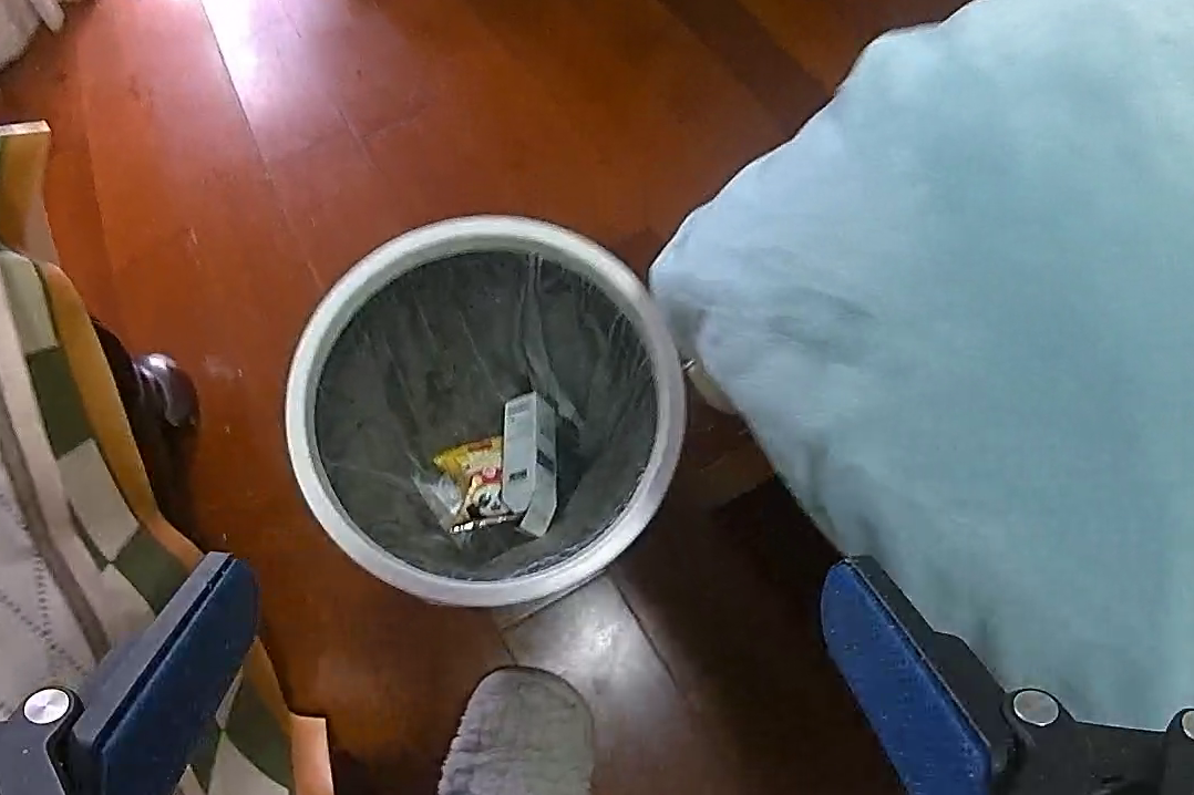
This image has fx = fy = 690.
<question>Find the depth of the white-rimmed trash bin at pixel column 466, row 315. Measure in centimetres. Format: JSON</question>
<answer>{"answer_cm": 49.7}</answer>
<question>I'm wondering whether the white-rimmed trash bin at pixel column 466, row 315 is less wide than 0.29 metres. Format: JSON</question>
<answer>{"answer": true}</answer>
